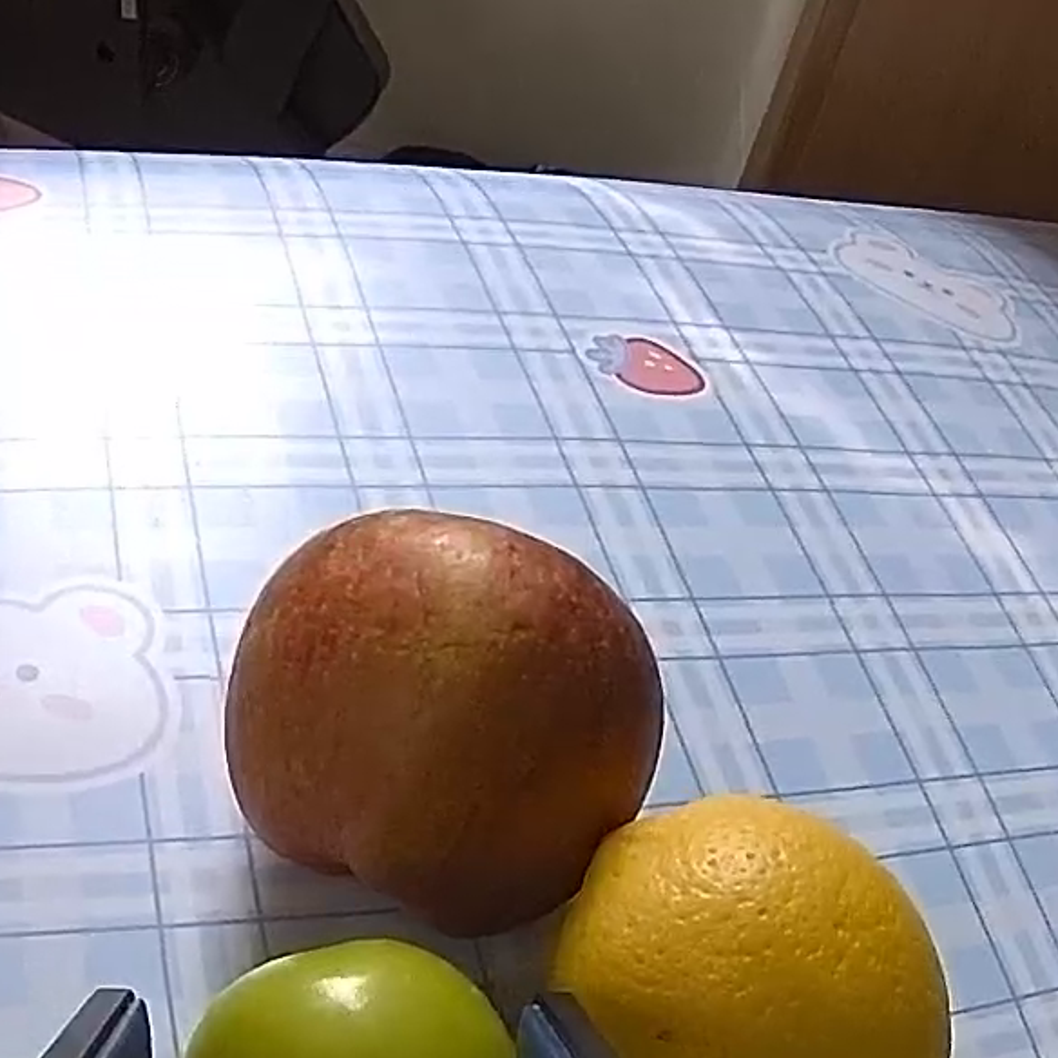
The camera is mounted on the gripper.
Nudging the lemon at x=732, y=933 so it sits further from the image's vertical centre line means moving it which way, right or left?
Right
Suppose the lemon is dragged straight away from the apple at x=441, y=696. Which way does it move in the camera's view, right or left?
Right
